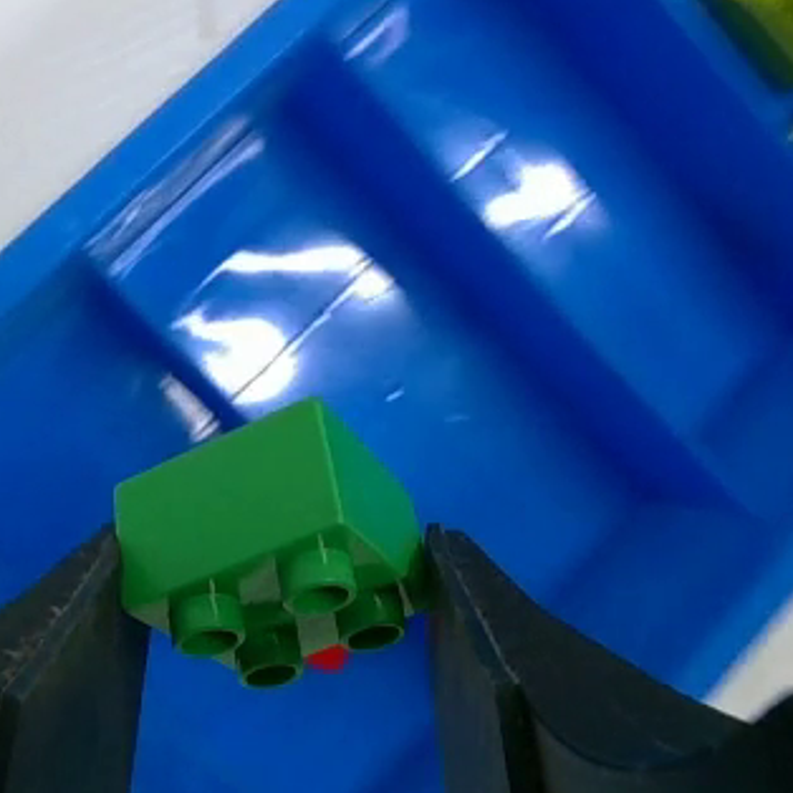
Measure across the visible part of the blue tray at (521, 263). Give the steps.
True span: about 19.1 cm
Edges: (245, 36), (768, 612)
Span in the image = sqrt((768 - 245)^2 + (612 - 36)^2) = 778 px
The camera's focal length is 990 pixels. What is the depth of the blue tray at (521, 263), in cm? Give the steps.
Distance from the camera = focal length * true span / span in the image = 990 * 19.1 / 778 = 24.3 cm
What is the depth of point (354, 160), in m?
0.298
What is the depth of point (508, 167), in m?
0.319
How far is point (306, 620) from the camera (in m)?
0.133
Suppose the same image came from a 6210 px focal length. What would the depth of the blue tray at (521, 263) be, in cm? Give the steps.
Distance from the camera = focal length * true span / span in the image = 6210 * 19.1 / 778 = 152.5 cm
